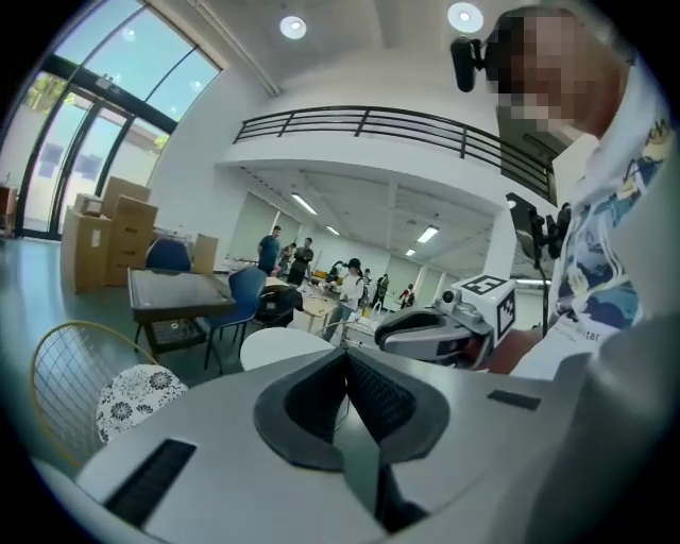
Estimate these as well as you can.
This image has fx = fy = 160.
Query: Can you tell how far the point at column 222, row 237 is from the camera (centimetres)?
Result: About 373 centimetres
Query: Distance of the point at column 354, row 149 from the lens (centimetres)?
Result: About 203 centimetres
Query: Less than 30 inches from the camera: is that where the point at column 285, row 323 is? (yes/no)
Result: No
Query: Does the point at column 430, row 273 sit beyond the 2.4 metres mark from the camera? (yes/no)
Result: Yes
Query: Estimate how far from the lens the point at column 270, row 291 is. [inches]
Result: About 64 inches
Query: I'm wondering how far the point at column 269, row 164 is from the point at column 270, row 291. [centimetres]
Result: About 264 centimetres
